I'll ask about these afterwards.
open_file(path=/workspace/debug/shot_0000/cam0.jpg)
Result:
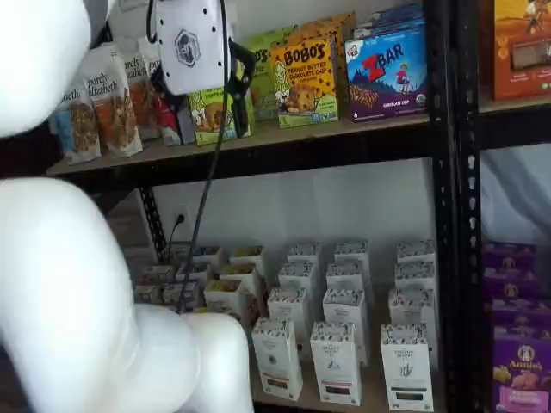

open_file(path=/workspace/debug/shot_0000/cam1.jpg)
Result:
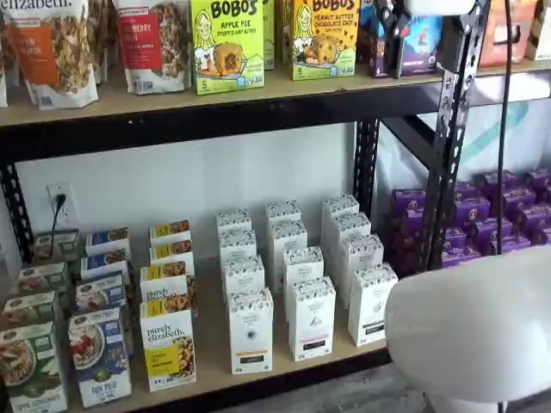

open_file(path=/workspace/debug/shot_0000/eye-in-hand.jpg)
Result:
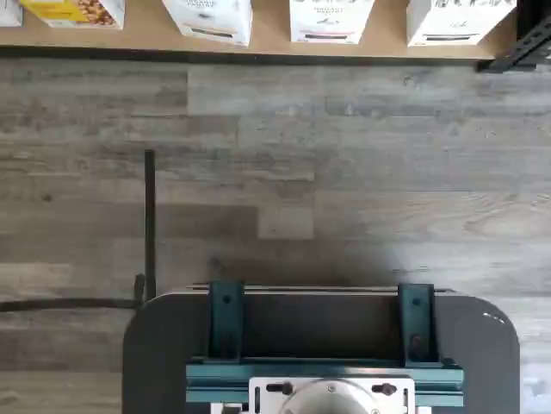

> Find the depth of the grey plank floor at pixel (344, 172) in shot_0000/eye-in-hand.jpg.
~98.7 centimetres
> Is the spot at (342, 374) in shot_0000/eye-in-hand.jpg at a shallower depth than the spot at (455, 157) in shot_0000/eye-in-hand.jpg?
yes
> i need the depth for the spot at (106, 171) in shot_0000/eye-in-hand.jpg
~100.0 centimetres
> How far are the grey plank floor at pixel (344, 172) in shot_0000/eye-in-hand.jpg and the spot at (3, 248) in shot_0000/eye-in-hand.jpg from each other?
~67.1 centimetres
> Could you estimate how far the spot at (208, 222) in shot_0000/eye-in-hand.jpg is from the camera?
~99.5 centimetres
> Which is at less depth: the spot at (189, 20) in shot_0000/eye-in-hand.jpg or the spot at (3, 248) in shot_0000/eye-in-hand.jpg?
the spot at (189, 20) in shot_0000/eye-in-hand.jpg
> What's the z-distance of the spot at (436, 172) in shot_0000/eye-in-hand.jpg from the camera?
~98.4 centimetres
